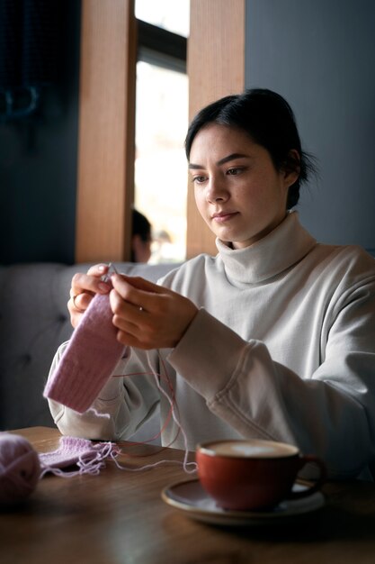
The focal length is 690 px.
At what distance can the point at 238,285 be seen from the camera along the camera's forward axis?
1315 millimetres

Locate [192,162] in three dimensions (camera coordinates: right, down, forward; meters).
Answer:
(0.01, -0.22, 1.28)

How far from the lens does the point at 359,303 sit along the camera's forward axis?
1.11 meters

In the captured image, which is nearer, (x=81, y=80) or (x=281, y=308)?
(x=281, y=308)

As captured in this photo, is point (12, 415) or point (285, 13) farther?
point (12, 415)

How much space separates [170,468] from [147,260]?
3.77 ft

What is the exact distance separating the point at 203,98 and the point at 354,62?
45 centimetres

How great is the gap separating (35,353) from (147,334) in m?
1.14

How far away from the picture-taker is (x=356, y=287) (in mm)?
1142

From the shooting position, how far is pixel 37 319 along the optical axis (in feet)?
6.48

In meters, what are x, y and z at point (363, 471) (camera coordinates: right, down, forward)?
(0.31, 0.33, 1.22)

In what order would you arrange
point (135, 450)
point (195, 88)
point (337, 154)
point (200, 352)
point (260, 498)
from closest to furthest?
point (260, 498) → point (200, 352) → point (135, 450) → point (337, 154) → point (195, 88)

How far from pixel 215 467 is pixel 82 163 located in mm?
1648

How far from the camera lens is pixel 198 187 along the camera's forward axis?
1285mm

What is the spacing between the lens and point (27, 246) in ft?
7.59

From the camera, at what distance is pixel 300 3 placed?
162 cm

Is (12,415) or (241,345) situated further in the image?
(12,415)

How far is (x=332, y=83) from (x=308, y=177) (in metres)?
0.22

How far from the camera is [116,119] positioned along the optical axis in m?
2.04

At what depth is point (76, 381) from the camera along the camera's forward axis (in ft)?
3.05

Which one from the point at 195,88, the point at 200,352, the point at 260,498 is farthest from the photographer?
the point at 195,88

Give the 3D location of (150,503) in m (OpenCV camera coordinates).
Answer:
(-0.04, 0.23, 0.74)

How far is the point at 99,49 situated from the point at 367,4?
888 millimetres
